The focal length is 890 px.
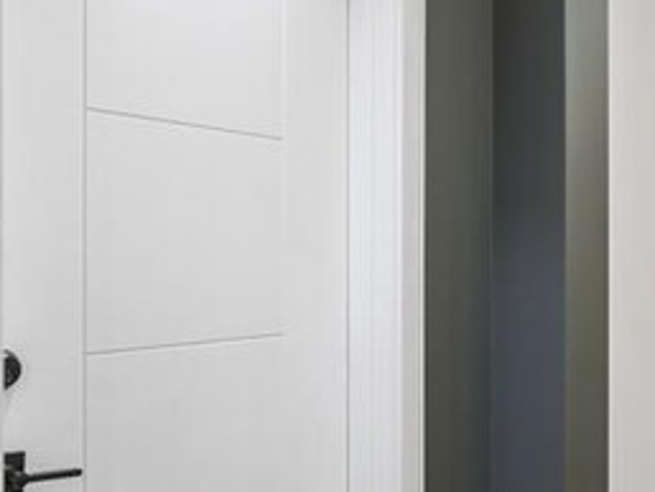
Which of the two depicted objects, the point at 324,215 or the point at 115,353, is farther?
the point at 324,215

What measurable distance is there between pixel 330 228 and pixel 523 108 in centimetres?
66

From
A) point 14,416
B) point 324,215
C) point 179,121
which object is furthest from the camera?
point 324,215

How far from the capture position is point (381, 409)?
1944mm

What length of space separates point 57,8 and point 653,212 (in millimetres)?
1986

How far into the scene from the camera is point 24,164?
55.6 inches

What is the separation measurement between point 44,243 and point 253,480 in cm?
66

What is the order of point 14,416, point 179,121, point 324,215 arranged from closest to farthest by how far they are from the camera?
point 14,416, point 179,121, point 324,215

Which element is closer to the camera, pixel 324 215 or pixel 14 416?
pixel 14 416

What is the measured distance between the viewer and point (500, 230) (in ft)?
7.54

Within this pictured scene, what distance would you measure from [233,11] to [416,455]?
102cm

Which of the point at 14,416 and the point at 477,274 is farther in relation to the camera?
the point at 477,274

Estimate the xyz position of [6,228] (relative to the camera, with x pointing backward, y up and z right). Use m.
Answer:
(-1.38, 0.03, -0.48)

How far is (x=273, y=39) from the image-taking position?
6.03ft

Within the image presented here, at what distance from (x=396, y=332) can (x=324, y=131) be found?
468 mm

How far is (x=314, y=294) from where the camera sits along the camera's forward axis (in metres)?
1.93

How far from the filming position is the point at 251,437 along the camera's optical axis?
1.78 metres

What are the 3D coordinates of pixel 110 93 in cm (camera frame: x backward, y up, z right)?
(-154, 25, -36)

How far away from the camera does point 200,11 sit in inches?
66.4

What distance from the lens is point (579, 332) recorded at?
2.26 m

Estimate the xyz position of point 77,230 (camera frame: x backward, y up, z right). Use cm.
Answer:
(-148, 2, -40)

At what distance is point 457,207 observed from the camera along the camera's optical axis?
2182 millimetres

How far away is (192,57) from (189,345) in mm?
529
